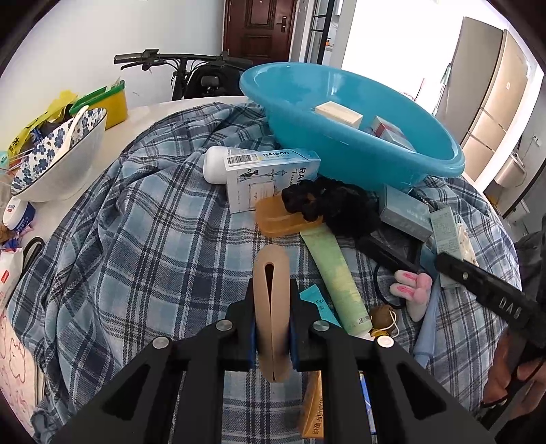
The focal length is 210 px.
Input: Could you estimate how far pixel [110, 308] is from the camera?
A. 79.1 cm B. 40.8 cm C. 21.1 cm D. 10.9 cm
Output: D
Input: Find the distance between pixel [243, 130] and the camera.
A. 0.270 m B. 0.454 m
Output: A
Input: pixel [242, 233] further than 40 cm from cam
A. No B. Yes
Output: A
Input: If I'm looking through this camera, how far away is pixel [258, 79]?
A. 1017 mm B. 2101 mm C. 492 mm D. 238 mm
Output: D
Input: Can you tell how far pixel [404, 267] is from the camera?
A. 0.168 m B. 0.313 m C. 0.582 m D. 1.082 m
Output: A
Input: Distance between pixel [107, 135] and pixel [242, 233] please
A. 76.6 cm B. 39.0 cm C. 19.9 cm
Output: B
